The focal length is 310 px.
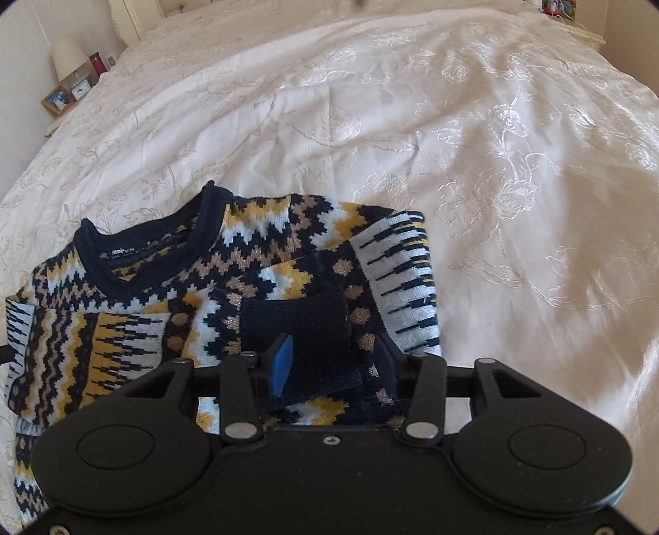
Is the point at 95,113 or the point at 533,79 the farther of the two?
the point at 95,113

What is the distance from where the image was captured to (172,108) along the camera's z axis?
1.335ft

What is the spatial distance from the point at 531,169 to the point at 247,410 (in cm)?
28.5

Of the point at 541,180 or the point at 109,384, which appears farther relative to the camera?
the point at 541,180

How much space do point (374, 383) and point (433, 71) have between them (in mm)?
431

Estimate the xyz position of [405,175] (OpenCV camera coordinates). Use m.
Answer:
(0.060, -0.079, 0.242)

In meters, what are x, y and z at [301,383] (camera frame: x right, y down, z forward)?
(-0.017, 0.062, 0.160)

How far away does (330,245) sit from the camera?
21.5 centimetres

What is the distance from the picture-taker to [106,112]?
52.8cm

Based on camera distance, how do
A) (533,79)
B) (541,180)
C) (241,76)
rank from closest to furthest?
(541,180) < (533,79) < (241,76)

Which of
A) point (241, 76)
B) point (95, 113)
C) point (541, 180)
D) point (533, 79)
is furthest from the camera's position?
point (95, 113)

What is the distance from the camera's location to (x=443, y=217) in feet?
0.710

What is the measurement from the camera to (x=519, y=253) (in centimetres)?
18.9

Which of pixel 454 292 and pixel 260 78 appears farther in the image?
pixel 260 78

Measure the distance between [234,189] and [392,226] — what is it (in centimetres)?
15.6

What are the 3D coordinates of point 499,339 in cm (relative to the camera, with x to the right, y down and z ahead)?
(10.3, 4.3, 16.7)

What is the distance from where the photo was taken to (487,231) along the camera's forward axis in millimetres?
201

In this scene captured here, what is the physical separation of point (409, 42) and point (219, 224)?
491 millimetres

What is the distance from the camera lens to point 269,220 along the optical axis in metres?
0.231

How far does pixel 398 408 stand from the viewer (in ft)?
0.476

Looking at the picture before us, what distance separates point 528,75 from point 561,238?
33.3cm

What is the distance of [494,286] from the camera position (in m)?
0.183

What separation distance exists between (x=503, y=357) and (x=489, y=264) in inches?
2.51
